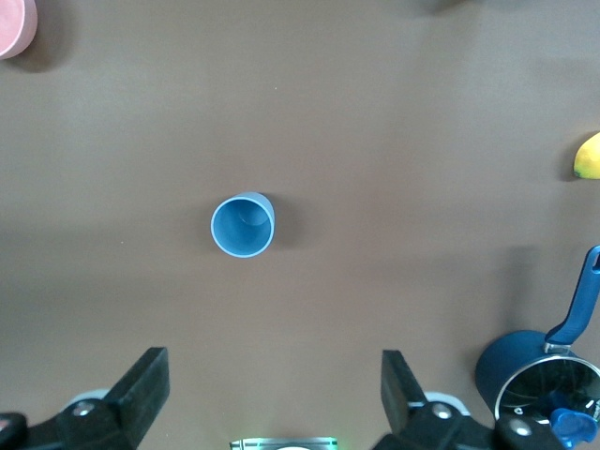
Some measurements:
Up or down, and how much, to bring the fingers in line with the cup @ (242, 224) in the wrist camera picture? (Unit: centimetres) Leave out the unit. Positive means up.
1.8
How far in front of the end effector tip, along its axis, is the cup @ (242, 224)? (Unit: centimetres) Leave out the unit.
38.4
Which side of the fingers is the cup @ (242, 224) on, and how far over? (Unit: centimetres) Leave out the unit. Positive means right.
-7.5
